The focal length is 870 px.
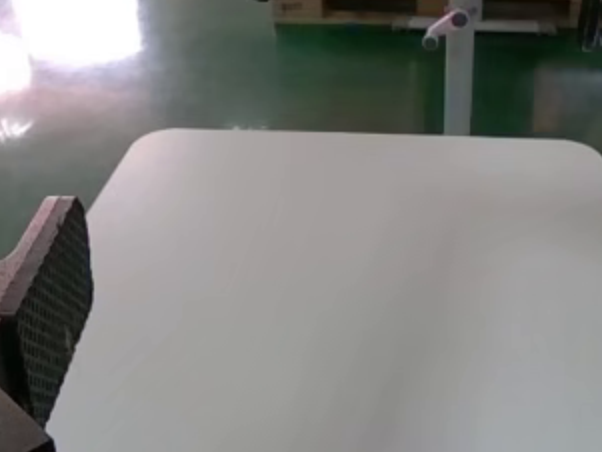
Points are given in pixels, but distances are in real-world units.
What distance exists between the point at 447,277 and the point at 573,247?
0.143 m

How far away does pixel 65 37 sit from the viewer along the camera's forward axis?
3.074 m

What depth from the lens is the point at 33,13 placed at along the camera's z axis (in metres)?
3.220

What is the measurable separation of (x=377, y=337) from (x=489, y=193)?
258 millimetres

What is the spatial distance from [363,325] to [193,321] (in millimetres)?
150

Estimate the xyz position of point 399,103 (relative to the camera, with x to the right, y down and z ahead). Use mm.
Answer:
(313, -396, 2772)

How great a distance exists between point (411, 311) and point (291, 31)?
97.32 inches

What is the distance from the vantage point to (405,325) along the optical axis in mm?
780

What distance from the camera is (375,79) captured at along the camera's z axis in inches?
113.80

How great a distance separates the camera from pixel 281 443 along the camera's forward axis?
2.227ft

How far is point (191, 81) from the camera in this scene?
284.0cm

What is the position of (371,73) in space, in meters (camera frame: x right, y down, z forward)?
(0.237, -0.519, 2.923)

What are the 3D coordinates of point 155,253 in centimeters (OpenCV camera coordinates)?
(-14.0, 2.5, 83.8)

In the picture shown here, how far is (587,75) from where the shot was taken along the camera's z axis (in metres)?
2.538

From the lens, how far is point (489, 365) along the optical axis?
74.8 cm

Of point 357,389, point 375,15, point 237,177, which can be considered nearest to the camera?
point 357,389

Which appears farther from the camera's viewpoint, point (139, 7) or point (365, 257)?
point (139, 7)

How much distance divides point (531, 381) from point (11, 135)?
216.6 cm

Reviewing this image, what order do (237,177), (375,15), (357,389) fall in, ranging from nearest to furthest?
(357,389) → (237,177) → (375,15)

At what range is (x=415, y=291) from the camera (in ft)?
2.669

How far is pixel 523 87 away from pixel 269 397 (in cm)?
195.2

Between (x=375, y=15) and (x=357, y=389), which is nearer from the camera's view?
(x=357, y=389)

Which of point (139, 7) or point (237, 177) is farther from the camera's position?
point (139, 7)
